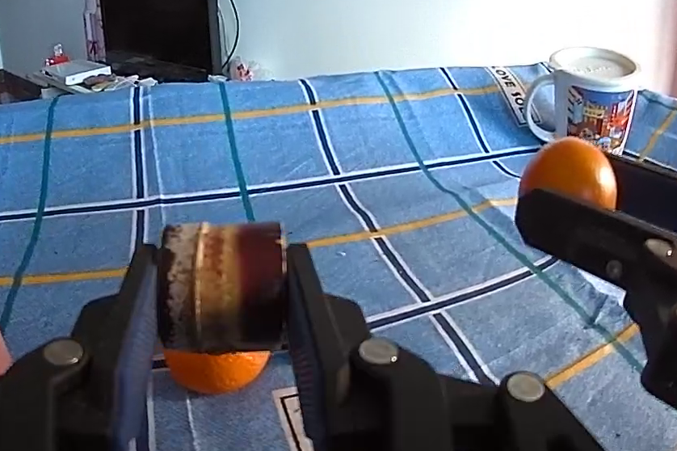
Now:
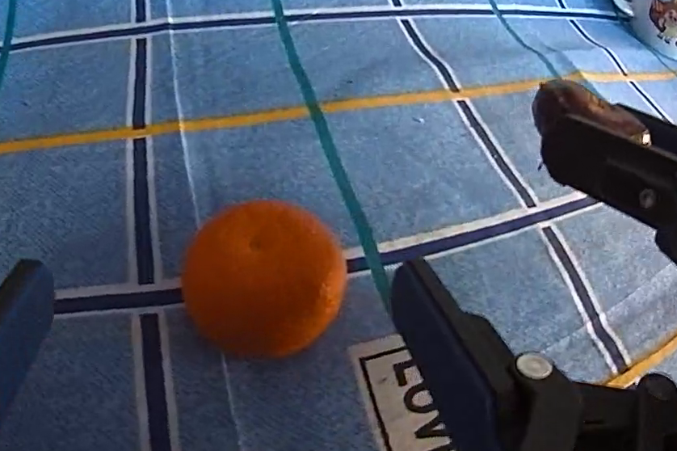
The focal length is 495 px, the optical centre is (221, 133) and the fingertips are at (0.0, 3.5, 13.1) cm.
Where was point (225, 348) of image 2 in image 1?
[186, 384]
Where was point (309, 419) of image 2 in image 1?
[243, 432]
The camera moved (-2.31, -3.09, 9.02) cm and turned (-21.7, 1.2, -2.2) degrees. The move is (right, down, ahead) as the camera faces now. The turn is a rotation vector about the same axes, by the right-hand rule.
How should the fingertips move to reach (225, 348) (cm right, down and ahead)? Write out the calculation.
Same point in image 1: (186, 384)
Lens distortion: too large to triangulate
Depth by eye ≈ 12.5 cm
Right of the camera ≈ 0.1 cm
Down from the camera ≈ 5.8 cm
Offset = (right, down, depth) − fingertips = (0.1, 5.8, 12.5) − (0.0, 3.5, 13.1) = (0.1, 2.3, -0.6) cm
Between the fingers? no
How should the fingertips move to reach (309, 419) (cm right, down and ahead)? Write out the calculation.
Same point in image 1: (243, 432)
Lens distortion: large, but it has little effect on this depth
Corrected for the turn = (243, 432) rotated by (21.7, -1.2, 2.2) degrees = (224, 216)
Disparity in y = 216 − 419 = -203 px
Pixels from centre = 216 − 133 = 83 px
Depth = (focal length × move down − pixels from centre × move ahead) / disparity = (495 × (-3.09) − 83 × 9.02) / (-203) = (-1529.55 − 748.66) / (-203) = -2278.21 / (-203) = 11.2 cm
Right of the camera ≈ 2.3 cm
Down from the camera ≈ 7.4 cm
Offset = (right, down, depth) − fingertips = (2.3, 7.4, 11.2) − (0.0, 3.5, 13.1) = (2.3, 3.9, -1.9) cm
Between the fingers? no
